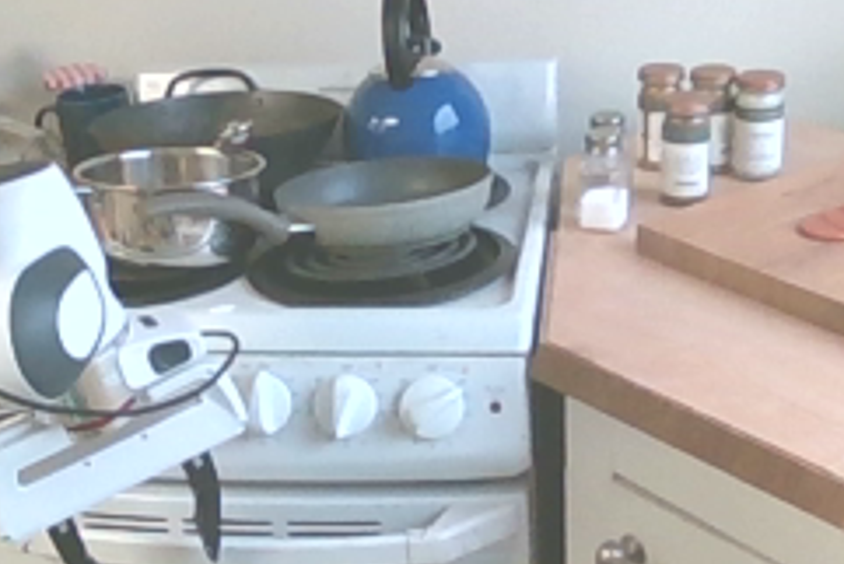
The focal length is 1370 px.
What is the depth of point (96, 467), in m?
0.982
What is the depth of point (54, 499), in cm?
97.6
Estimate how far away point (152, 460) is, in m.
0.999
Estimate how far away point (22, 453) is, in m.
0.955
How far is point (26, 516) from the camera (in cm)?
97.1
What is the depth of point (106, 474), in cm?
98.7
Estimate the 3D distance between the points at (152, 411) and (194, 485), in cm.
7.5
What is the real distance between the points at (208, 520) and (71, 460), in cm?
12.6
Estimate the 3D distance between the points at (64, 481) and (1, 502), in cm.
4.5
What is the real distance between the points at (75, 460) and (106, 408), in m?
0.058
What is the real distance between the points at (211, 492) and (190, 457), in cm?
3.6
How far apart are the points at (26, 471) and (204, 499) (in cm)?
14.1
